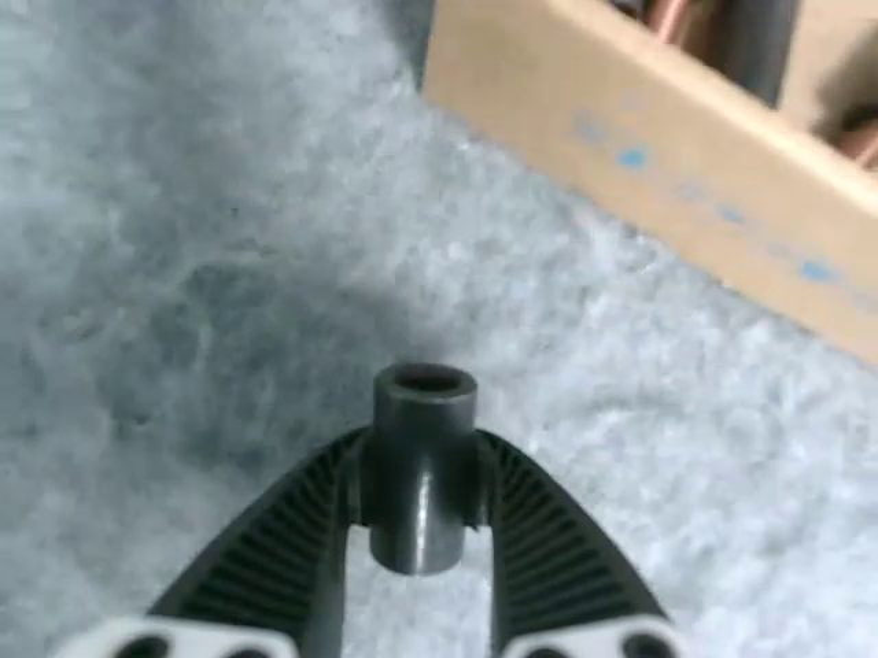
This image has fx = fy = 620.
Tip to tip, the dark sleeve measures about 0.038 metres.
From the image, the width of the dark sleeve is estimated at 0.023 metres.
